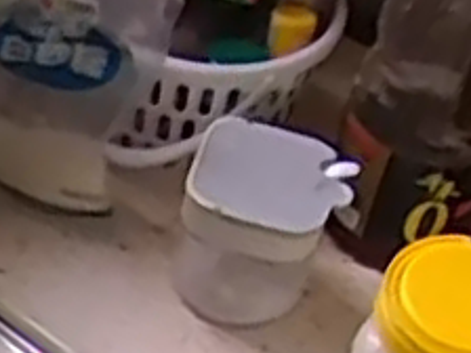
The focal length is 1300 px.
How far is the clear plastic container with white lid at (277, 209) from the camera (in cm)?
79.6
